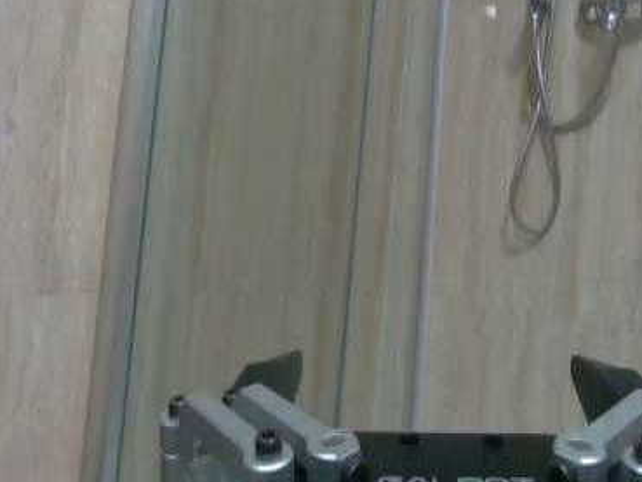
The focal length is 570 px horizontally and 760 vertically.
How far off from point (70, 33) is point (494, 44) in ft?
3.126

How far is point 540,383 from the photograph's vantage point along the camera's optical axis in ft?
4.028

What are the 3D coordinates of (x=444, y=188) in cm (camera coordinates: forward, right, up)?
(138.0, 31.1, 10.0)

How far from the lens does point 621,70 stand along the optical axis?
1.168 metres

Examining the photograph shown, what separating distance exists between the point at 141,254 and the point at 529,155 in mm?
872

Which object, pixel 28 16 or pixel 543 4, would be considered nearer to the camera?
pixel 28 16

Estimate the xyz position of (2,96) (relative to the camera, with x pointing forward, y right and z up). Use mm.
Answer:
(698, -357, 126)

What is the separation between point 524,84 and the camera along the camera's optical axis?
4.203 feet

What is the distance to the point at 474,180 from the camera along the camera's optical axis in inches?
52.50

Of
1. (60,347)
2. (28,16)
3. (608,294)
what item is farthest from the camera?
(608,294)

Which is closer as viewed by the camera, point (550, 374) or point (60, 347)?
point (60, 347)

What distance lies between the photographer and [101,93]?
0.788 metres

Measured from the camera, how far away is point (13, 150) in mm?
712

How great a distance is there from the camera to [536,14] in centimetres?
126.9

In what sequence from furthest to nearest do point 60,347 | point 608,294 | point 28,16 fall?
point 608,294
point 60,347
point 28,16

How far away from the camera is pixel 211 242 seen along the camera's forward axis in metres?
0.761

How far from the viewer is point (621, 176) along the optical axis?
1.155 m

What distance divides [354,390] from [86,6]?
1.639 ft

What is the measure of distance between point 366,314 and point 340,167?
13.0cm

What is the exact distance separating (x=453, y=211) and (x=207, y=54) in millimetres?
762

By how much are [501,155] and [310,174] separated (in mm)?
766

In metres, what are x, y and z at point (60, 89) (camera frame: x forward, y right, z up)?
(0.747, -0.317, 0.143)

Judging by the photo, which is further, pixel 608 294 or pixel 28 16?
pixel 608 294
